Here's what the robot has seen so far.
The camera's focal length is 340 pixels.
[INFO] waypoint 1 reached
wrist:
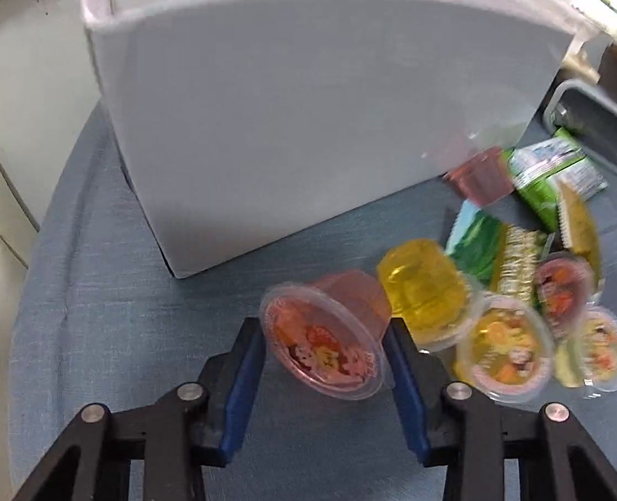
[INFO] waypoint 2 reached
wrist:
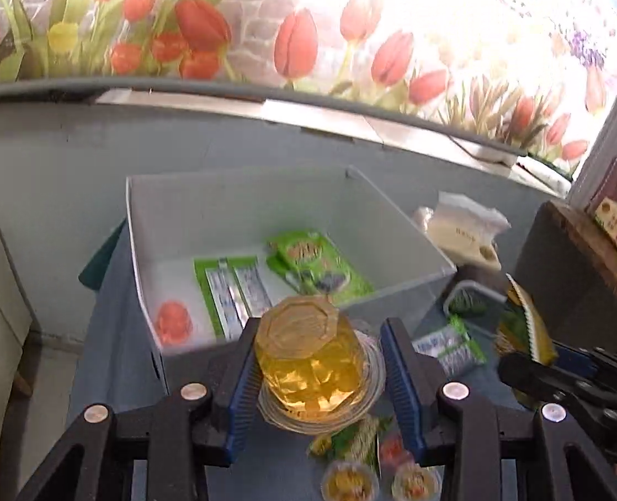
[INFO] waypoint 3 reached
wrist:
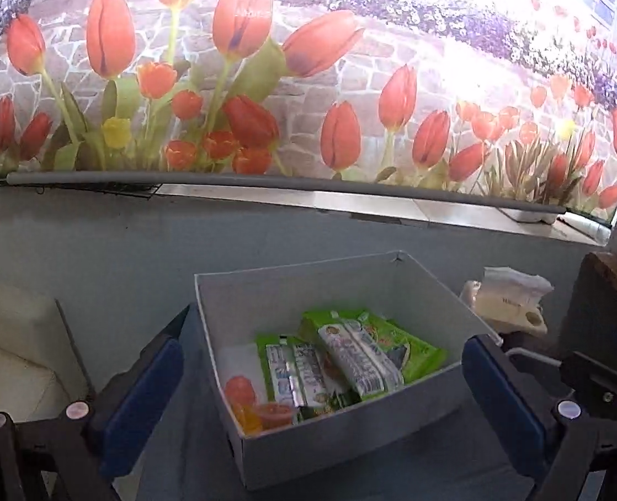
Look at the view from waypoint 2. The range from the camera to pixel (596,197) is 25.9 in.
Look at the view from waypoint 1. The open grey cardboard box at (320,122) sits 4.7 in from the camera.
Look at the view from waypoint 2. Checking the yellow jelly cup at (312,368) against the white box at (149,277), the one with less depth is the yellow jelly cup.
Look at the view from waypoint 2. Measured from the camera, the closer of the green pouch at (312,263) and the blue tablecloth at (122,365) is the blue tablecloth.
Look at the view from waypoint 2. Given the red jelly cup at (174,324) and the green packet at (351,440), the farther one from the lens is the red jelly cup.
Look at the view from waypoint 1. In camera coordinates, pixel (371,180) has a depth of 6.7 in.
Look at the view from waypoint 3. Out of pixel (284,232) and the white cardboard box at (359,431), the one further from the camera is pixel (284,232).
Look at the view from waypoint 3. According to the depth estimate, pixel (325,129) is 18.1 in from the camera.
